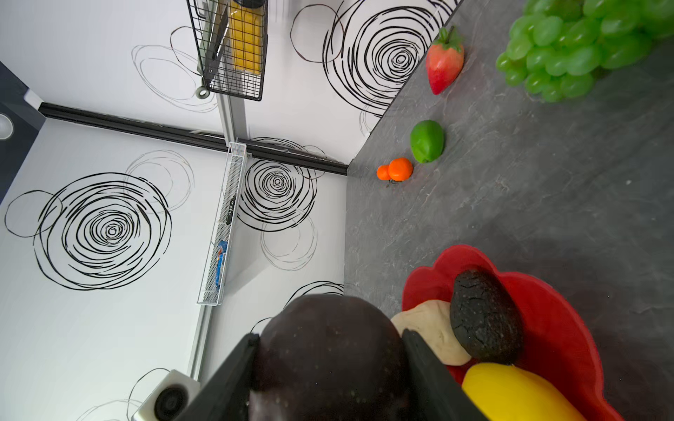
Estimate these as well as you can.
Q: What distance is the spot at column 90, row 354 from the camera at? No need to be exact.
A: ~58 centimeters
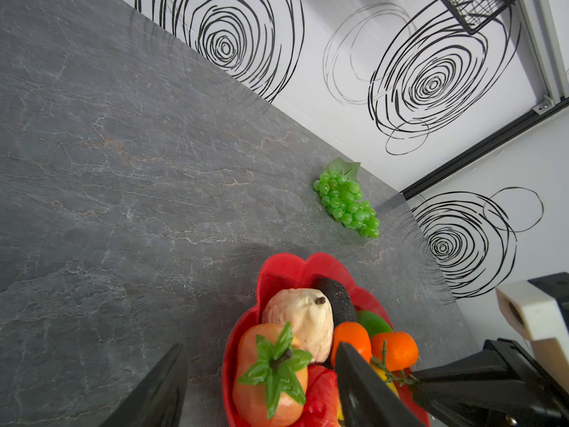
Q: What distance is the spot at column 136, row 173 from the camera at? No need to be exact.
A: ~23 centimeters
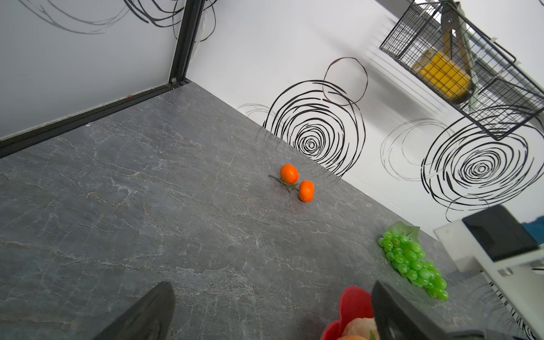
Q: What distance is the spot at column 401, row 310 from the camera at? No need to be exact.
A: ~7 centimeters
